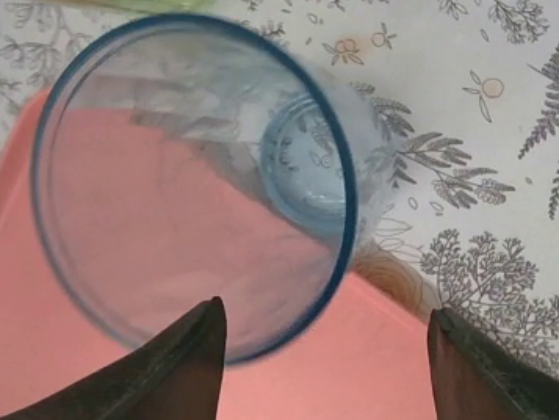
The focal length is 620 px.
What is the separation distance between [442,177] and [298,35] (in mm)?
89

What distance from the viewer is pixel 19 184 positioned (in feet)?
1.08

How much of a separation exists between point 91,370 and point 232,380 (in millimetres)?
80

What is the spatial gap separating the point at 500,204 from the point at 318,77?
0.314 ft

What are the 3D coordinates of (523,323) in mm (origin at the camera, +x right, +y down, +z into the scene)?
(105, 49, 255)

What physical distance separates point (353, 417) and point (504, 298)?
0.09 m

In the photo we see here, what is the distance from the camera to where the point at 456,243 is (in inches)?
10.27

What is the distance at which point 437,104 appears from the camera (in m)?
0.26

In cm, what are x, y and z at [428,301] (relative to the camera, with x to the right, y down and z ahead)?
(6.6, 4.1, 26.8)

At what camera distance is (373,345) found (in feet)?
0.90

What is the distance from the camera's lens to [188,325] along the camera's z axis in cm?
12.6

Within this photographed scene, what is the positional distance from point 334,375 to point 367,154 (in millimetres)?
103

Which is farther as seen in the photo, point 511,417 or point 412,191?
point 412,191

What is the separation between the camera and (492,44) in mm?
247

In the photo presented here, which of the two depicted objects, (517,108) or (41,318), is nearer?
(517,108)

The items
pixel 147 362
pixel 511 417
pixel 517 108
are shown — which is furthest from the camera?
pixel 517 108

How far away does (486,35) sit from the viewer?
24.8cm

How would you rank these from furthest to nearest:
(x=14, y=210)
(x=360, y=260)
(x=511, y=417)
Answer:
(x=14, y=210), (x=360, y=260), (x=511, y=417)

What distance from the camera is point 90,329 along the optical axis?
12.82 inches

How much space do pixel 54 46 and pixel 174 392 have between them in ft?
0.85

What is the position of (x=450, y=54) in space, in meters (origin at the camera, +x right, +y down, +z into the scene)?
(0.071, -0.065, 0.254)

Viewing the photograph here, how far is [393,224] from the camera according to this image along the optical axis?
0.27 meters

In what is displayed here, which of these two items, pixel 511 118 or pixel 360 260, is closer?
pixel 511 118
